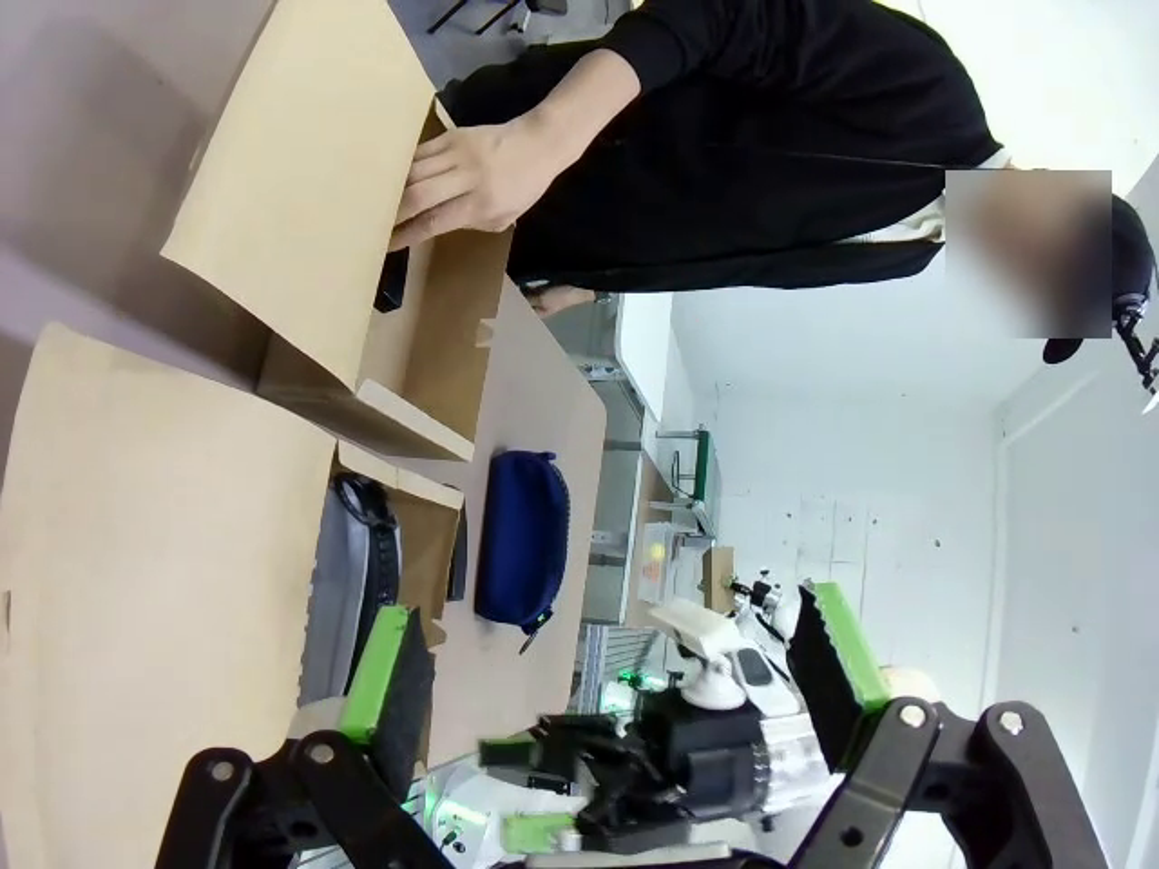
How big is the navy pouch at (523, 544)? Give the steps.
True size ≈ 21.1 cm
Endpoints: (515, 623), (533, 453)
Size in the image = √((533 - 515)² + (623 - 453)²) = 171 px
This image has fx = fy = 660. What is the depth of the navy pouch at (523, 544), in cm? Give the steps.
Distance = focal length · true size / size in the image = 660 · 21.1 / 171 = 81.4 cm
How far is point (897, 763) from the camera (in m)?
0.080
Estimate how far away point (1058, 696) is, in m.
2.272
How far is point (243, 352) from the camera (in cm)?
39.7
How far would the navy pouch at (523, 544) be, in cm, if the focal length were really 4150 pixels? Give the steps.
Distance = focal length · true size / size in the image = 4150 · 21.1 / 171 = 512.1 cm
